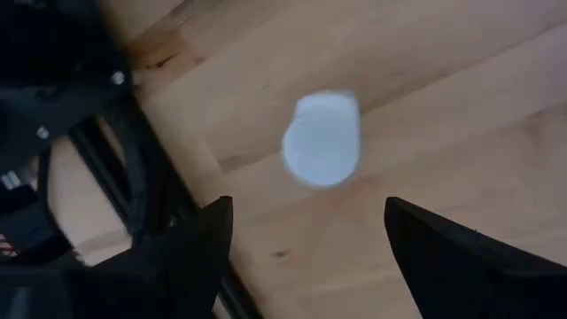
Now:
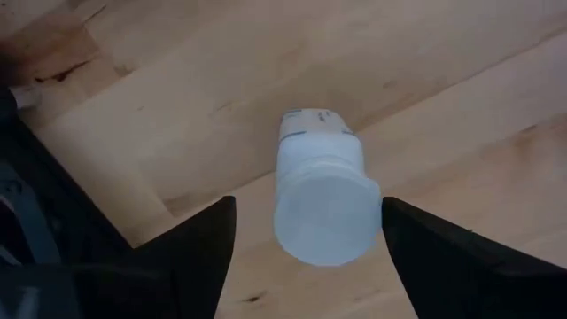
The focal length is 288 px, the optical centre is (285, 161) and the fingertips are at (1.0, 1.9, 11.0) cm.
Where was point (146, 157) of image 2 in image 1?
[208, 124]
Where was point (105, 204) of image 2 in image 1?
[179, 159]
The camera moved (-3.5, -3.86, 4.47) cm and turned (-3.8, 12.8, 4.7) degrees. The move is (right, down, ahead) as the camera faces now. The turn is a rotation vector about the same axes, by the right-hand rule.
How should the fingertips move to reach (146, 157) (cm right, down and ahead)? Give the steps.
Same point in image 1: (208, 124)
Lens distortion: small
Corrected for the turn = (208, 124) rotated by (3.8, -12.8, -4.7) degrees = (128, 110)
Disparity in y = 110 - 157 = -47 px
Pixels from centre = 110 - 161 = -51 px
Depth = (focal length * move down - pixels from centre * move ahead) / disparity = (288 * (-3.86) - (-51) * 4.47) / (-47) = (-1111.68 - (-227.97)) / (-47) = -883.71 / (-47) = 18.8 cm
Right of the camera = (x - centre x) * depth / focal length = (146 - 285) * 18.8 / 288 = -9.1 cm
Down from the camera = (y - centre y) * depth / focal length = (157 - 161) * 18.8 / 288 = -0.3 cm
Offset = (right, down, depth) - fingertips = (-9.1, -0.3, 18.8) - (1.0, 1.9, 11.0) = (-10.1, -2.2, 7.8) cm
Between the fingers? no
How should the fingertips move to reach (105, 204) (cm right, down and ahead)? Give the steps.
Same point in image 1: (179, 159)
Lens distortion: small
Corrected for the turn = (179, 159) rotated by (3.8, -12.8, -4.7) degrees = (97, 151)
Disparity in y = 151 - 204 = -53 px
Pixels from centre = 151 - 161 = -10 px
Depth = (focal length * move down - pixels from centre * move ahead) / disparity = (288 * (-3.86) - (-10) * 4.47) / (-53) = (-1111.68 - (-44.7)) / (-53) = -1066.98 / (-53) = 20.1 cm
Right of the camera ≈ -12.7 cm
Down from the camera ≈ 3.0 cm
Offset = (right, down, depth) - fingertips = (-12.7, 3.0, 20.1) - (1.0, 1.9, 11.0) = (-13.7, 1.1, 9.1) cm
Between the fingers? no
